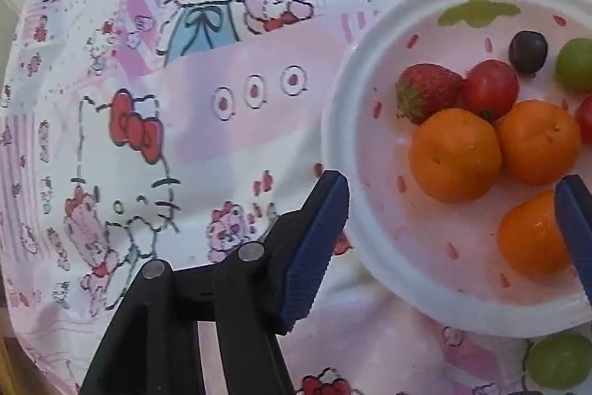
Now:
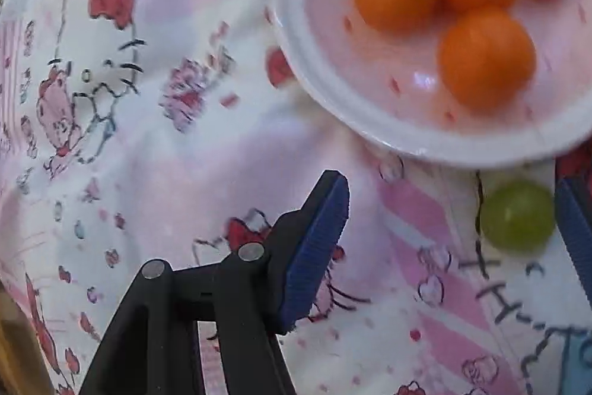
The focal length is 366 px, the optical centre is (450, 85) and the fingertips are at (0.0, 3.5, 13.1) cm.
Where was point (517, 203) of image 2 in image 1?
[559, 348]
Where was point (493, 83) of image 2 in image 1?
[547, 258]
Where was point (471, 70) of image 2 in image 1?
[528, 249]
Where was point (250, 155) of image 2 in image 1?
[317, 323]
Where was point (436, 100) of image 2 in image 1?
[492, 263]
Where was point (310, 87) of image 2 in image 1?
[369, 261]
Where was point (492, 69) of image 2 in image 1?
[547, 248]
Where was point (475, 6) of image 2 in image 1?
[535, 180]
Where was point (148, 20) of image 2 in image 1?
[180, 157]
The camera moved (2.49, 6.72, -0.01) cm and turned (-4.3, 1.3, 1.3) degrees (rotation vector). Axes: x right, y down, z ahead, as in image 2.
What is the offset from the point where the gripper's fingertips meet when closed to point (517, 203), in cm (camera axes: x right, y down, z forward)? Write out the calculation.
Match in image 1: (559, 348)
Lens distortion: too large to triangulate
Estimated depth ~ 13.9 cm
Right of the camera ~ 2.7 cm
Down from the camera ~ 4.7 cm
Offset = (right, down, depth) - fingertips = (2.7, 4.7, 13.9) - (0.0, 3.5, 13.1) = (2.7, 1.2, 0.8) cm
Would closing now pinch that exact spot? maybe
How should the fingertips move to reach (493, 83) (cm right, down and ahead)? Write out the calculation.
Match in image 1: (547, 258)
Lens distortion: too large to triangulate
Estimated depth ~ 14.9 cm
Right of the camera = (x - centre x) * depth / focal length = (493 - 450) * 14.9 / 366 = 1.8 cm
Down from the camera = (y - centre y) * depth / focal length = (83 - 85) * 14.9 / 366 = -0.1 cm
Offset = (right, down, depth) - fingertips = (1.8, -0.1, 14.9) - (0.0, 3.5, 13.1) = (1.8, -3.6, 1.8) cm
Would closing now pinch that exact spot? no
